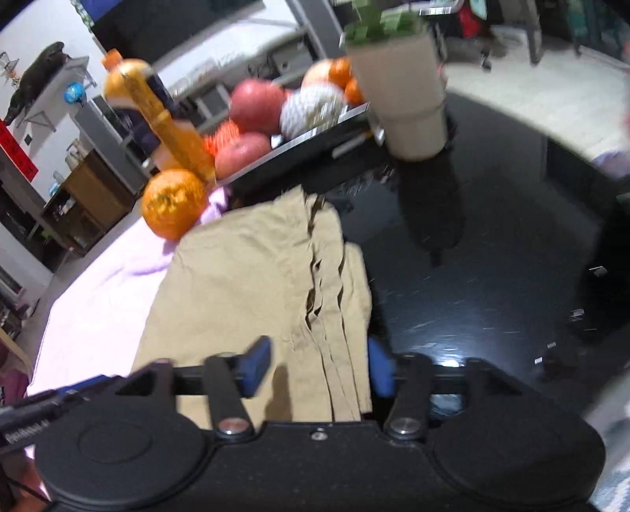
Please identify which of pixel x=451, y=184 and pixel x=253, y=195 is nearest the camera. Pixel x=451, y=184
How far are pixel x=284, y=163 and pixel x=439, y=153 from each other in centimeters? Approx. 18.5 centimeters
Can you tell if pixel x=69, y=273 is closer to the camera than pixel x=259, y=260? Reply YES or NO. NO
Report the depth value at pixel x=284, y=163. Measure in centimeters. Approx. 34.1 centimeters
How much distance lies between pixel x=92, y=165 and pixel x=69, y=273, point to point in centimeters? Approx. 115.1 centimeters
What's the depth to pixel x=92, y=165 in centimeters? Approx. 165.9 centimeters
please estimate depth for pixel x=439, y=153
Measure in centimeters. Approx. 28.5 centimeters
